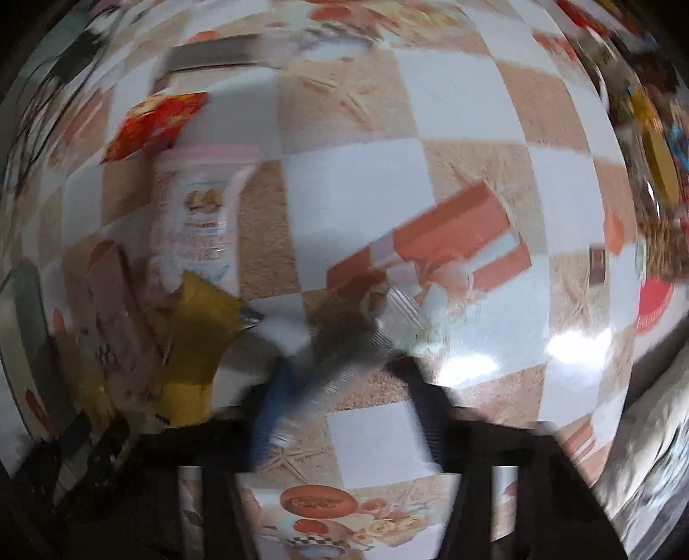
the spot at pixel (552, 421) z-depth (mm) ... 139
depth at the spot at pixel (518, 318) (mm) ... 130
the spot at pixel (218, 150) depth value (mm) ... 119
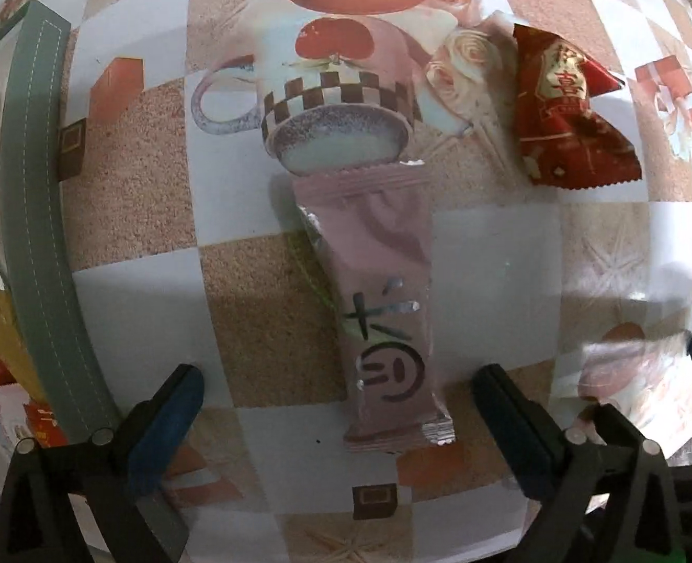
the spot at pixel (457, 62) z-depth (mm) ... 83
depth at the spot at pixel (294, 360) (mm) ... 102
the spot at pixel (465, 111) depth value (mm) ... 87
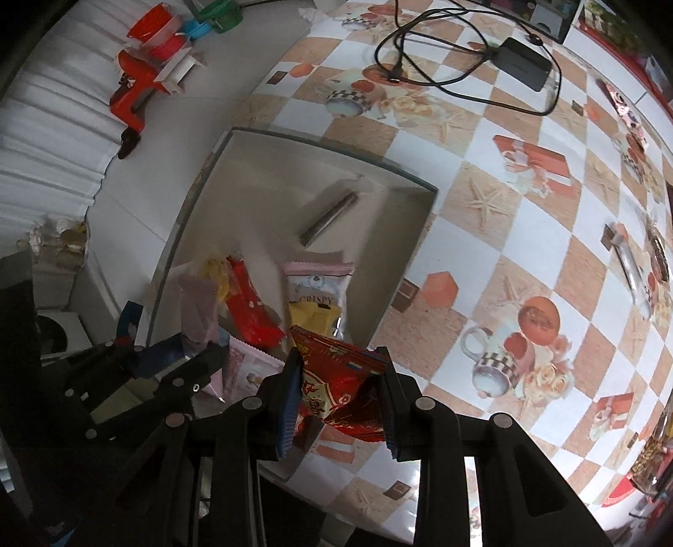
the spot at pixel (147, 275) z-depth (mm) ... 1032
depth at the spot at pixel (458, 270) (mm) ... 201
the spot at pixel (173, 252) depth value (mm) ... 246
